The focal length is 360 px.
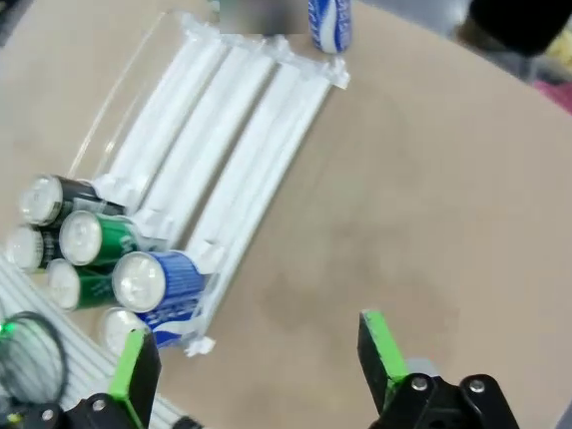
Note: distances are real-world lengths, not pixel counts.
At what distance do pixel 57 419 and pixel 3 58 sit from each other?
828 mm

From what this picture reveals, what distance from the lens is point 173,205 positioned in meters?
0.435

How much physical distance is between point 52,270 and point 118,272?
0.282 feet

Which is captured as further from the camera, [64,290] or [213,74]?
[213,74]

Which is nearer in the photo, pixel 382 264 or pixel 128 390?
pixel 128 390

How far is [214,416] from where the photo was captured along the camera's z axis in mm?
405

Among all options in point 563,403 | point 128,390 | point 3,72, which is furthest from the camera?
point 3,72

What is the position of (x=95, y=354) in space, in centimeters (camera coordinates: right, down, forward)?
(-37.2, 26.9, 60.1)

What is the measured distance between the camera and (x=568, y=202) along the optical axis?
0.364m

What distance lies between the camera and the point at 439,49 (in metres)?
0.415

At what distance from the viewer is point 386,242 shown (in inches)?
15.64

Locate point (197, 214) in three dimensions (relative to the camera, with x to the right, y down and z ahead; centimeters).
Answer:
(-10.8, 0.0, 43.1)

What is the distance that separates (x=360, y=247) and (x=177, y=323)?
21.4 cm

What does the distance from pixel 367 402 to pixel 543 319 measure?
0.790 ft

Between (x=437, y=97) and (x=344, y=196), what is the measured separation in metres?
0.174

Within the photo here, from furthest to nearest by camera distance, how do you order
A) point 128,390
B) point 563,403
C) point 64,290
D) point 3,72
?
point 3,72, point 563,403, point 64,290, point 128,390

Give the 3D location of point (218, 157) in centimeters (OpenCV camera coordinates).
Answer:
(-8.2, -7.0, 43.3)

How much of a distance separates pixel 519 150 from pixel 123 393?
46.8 cm

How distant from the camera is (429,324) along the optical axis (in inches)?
14.87

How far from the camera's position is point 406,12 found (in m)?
1.371

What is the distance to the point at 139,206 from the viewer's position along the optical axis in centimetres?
44.4

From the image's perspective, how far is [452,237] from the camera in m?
0.385
